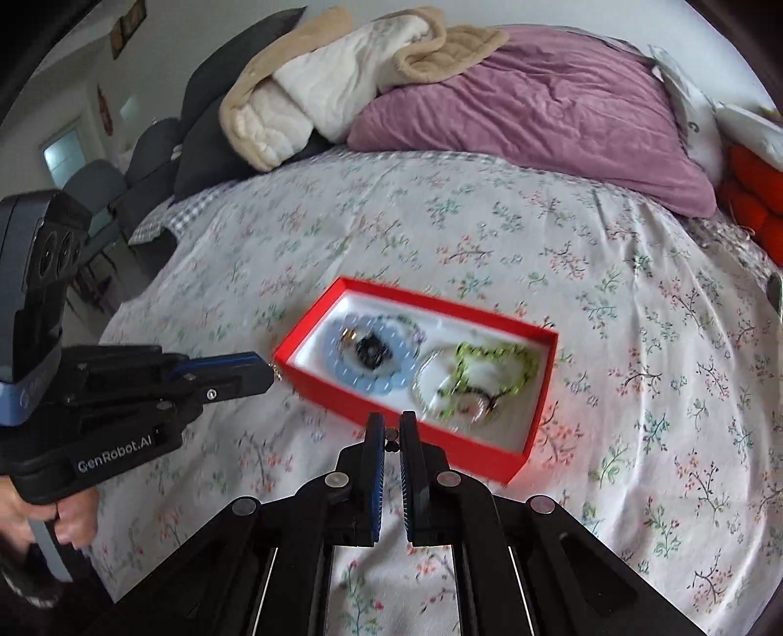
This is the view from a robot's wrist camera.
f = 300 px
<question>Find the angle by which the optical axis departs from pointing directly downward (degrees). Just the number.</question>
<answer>43</answer>
